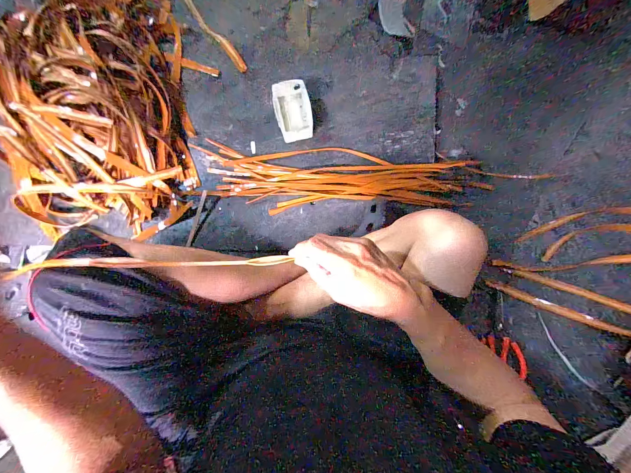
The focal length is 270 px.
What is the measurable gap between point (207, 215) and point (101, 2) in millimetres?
476

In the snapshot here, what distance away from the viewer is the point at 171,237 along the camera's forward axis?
1.727 feet

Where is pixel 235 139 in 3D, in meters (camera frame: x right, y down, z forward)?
(-0.166, -0.202, 0.553)

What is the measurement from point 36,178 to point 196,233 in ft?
1.040

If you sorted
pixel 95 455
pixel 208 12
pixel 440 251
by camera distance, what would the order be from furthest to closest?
1. pixel 208 12
2. pixel 440 251
3. pixel 95 455

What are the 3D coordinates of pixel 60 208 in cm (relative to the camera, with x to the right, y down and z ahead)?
(-49.8, -5.4, 51.9)

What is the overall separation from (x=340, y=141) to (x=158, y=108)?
1.175 feet

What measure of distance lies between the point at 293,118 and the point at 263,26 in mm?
235

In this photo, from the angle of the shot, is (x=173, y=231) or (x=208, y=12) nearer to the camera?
(x=173, y=231)

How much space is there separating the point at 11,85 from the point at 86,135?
127 millimetres

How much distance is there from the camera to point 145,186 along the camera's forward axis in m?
0.513

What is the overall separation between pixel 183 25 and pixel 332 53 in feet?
1.080

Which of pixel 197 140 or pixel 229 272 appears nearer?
pixel 229 272

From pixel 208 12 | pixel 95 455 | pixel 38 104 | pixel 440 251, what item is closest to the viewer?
pixel 95 455

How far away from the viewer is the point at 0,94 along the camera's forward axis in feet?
1.477

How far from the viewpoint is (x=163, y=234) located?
525mm

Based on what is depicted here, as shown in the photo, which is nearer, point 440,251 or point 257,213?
point 440,251

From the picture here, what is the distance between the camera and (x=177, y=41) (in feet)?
1.828

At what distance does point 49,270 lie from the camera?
324 millimetres

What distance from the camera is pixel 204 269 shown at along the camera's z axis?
0.425 m

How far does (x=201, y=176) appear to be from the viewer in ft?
1.783

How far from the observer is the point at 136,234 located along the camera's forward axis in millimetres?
535

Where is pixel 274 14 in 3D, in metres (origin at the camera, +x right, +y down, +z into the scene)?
(-0.090, -0.491, 0.589)
